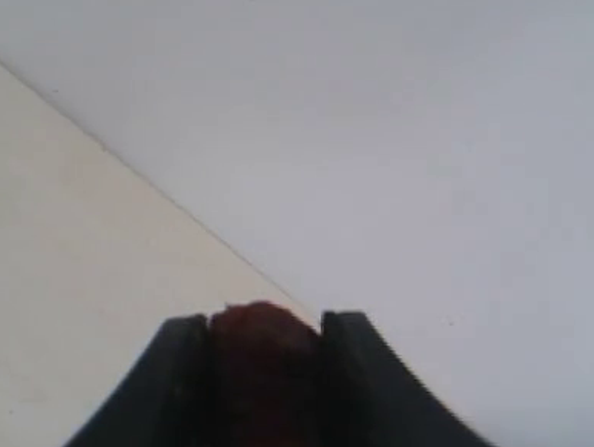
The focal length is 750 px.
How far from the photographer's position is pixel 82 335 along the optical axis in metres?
0.363

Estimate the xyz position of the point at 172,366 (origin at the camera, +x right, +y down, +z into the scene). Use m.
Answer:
(-0.016, 0.018, 0.098)

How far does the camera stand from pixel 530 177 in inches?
19.06

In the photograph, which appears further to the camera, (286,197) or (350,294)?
(350,294)

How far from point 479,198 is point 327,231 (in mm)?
101

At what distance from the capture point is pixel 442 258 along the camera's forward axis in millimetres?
551

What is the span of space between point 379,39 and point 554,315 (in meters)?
0.326

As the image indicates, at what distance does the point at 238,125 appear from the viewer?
0.432 metres

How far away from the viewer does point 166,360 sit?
0.100 m

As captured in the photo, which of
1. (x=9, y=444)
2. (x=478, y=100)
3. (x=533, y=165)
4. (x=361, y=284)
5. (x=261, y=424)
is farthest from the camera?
(x=361, y=284)

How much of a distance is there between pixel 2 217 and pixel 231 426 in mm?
268

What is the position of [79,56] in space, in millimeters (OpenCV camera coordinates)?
(-114, -88, 386)

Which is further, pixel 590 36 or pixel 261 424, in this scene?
pixel 590 36

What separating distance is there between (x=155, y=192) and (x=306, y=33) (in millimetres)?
148

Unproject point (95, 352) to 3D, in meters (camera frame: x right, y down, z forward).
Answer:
(-0.097, 0.062, 0.366)

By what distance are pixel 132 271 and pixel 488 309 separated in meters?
0.310

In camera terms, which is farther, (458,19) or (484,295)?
(484,295)

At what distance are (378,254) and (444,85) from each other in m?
0.159

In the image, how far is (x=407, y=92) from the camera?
0.421 m

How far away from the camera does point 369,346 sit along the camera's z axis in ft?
0.343

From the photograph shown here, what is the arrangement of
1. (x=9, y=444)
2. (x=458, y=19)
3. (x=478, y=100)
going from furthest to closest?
(x=478, y=100), (x=458, y=19), (x=9, y=444)

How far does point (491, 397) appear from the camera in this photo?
0.728 meters

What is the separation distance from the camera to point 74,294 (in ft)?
1.211
